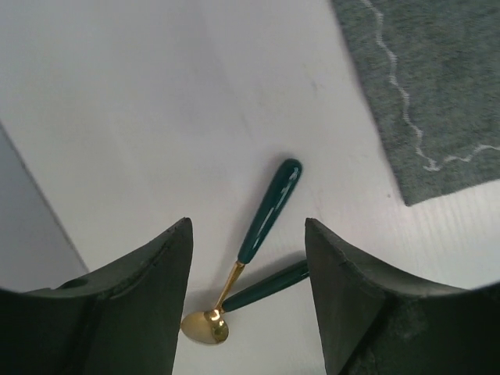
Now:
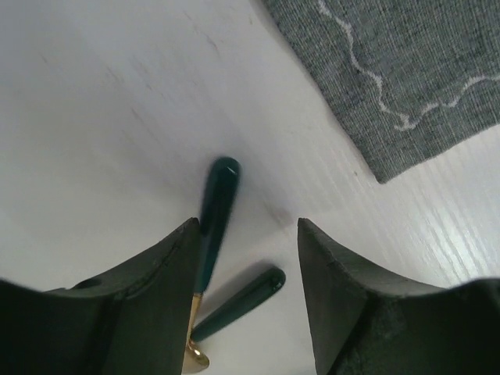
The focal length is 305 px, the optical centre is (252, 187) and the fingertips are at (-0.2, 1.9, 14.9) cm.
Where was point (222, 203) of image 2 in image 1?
[283, 194]
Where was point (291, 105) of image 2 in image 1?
[356, 137]
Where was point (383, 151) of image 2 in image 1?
[413, 182]
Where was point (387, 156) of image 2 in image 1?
[415, 186]
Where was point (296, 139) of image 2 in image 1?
[352, 161]
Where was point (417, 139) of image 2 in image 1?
[438, 178]
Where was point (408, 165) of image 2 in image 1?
[429, 196]
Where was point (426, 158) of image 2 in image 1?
[442, 194]
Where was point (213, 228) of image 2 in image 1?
[270, 213]
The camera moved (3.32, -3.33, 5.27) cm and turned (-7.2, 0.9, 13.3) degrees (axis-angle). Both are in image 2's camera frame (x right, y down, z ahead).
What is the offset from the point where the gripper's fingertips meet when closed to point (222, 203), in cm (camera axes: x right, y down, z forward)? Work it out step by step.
Match in image 1: (283, 194)
Lens distortion: small
Corrected for the turn = (283, 194) rotated by (7.2, -0.9, -13.3) degrees = (275, 149)
Parallax in y = 149 − 203 = -54 px
Pixels from centre = 149 − 187 = -38 px
Depth = (focal length × move down − pixels from centre × move ahead) ÷ parallax = (305 × (-3.33) − (-38) × 5.27) ÷ (-54) = (-1015.65 − (-200.26)) ÷ (-54) = -815.39 ÷ (-54) = 15.1 cm
Right of the camera = (x − centre x) × depth ÷ focal length = (222 − 252) × 15.1 ÷ 305 = -1.5 cm
Down from the camera = (y − centre y) × depth ÷ focal length = (203 − 187) × 15.1 ÷ 305 = 0.8 cm
From the fingertips = (right, down, depth) − fingertips = (-1.5, 0.8, 15.1) − (-0.2, 1.9, 14.9) = (-1.3, -1.1, 0.2) cm
Between the fingers? maybe
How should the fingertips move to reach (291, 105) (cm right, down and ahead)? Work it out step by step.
Match in image 1: (356, 137)
Lens distortion: small
Corrected for the turn = (356, 137) rotated by (7.2, -0.9, -13.3) degrees = (335, 74)
Parallax in x = 335 − 291 = 44 px
Pixels from centre = 335 − 252 = 83 px
Depth = (focal length × move right − pixels from centre × move ahead) ÷ parallax = (305 × 3.32 − 83 × 5.27) ÷ 44 = (1012.6 − 437.41) ÷ 44 = 575.19 ÷ 44 = 13.1 cm
Right of the camera = (x − centre x) × depth ÷ focal length = (291 − 252) × 13.1 ÷ 305 = 1.7 cm
Down from the camera = (y − centre y) × depth ÷ focal length = (105 − 187) × 13.1 ÷ 305 = -3.5 cm
From the fingertips = (right, down, depth) − fingertips = (1.7, -3.5, 13.1) − (-0.2, 1.9, 14.9) = (1.9, -5.4, -1.8) cm
Between the fingers? no
